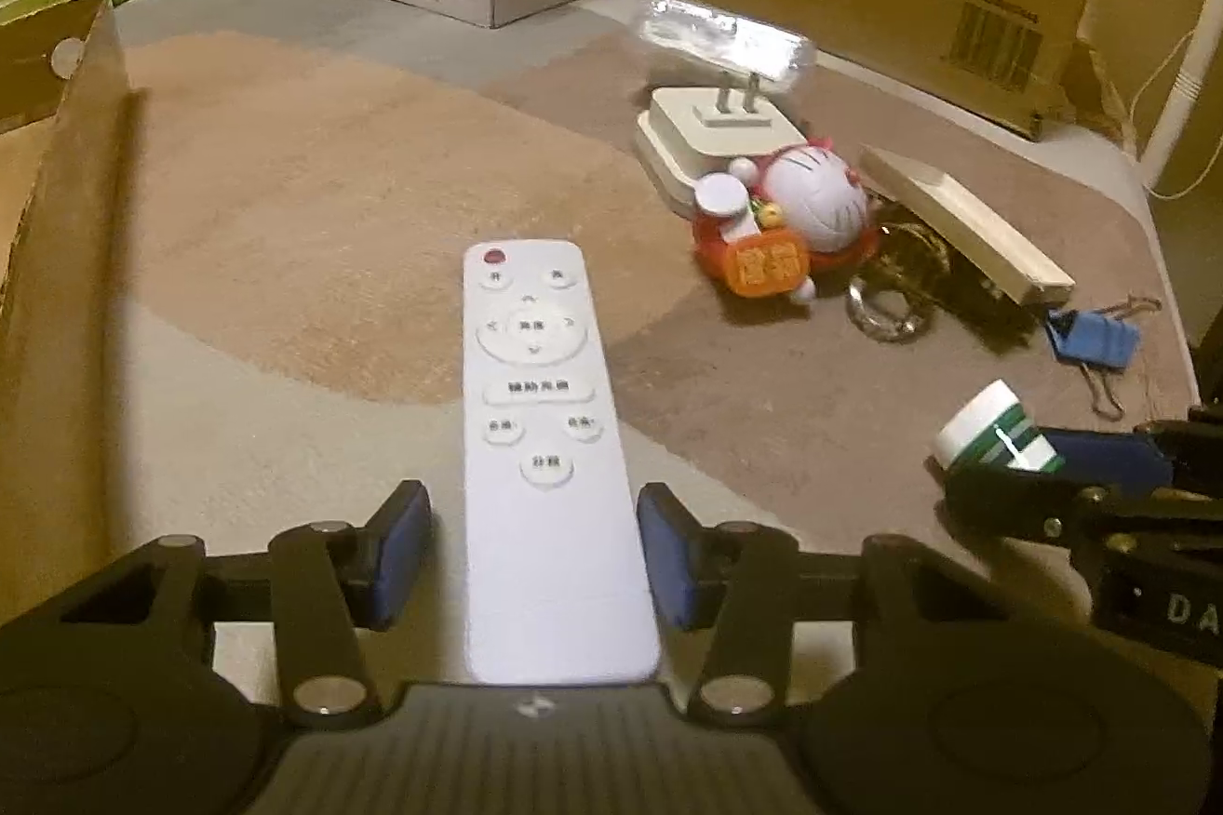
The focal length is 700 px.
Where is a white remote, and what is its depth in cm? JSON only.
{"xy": [555, 567], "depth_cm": 13.1}
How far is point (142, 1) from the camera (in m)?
0.44
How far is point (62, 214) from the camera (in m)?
0.17
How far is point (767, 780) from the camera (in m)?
0.05
